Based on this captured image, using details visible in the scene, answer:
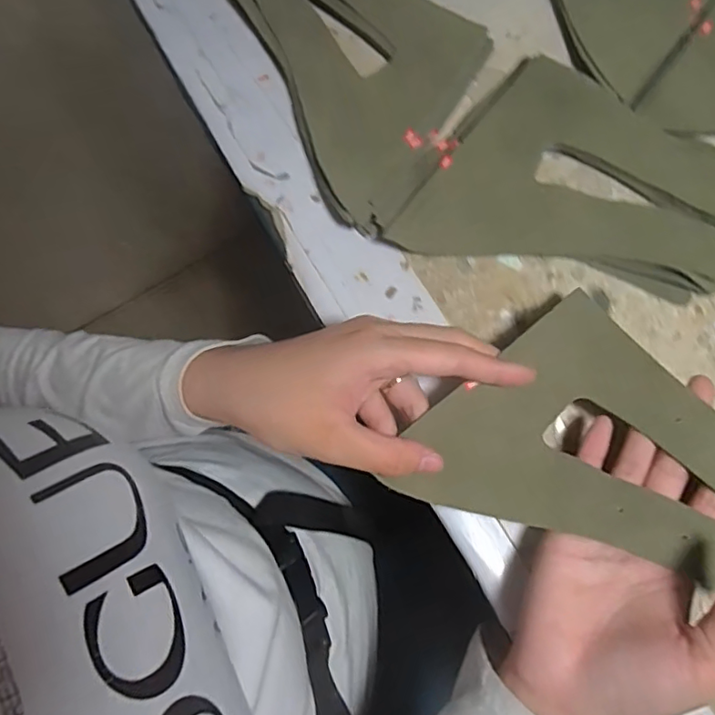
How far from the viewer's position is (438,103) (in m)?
0.32

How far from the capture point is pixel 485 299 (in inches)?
12.33

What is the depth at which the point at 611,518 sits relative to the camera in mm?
259

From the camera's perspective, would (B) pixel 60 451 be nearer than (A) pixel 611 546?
Yes

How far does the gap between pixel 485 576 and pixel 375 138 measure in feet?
0.81

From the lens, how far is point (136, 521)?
0.22 metres

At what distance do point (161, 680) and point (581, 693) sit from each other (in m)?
0.16

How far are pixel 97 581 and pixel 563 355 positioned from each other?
0.22m

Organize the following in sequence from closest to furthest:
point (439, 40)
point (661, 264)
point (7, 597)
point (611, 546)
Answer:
point (7, 597)
point (611, 546)
point (661, 264)
point (439, 40)

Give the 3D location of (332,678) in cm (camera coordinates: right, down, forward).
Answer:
(-1.3, 19.5, 36.0)

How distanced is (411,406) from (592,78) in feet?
0.71

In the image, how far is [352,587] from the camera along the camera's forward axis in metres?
0.39

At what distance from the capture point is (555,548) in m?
0.26

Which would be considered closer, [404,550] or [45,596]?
[45,596]

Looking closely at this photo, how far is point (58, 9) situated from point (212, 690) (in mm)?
1892

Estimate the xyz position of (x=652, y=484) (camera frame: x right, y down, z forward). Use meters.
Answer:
(0.142, 0.061, 0.261)

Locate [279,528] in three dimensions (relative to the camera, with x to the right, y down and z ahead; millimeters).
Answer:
(-47, 107, 367)

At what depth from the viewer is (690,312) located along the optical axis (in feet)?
0.98

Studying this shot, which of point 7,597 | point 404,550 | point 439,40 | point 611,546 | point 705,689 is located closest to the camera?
point 7,597

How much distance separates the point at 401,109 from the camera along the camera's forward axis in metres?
0.32

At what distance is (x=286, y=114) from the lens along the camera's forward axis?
348 mm

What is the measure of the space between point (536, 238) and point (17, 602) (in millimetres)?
278
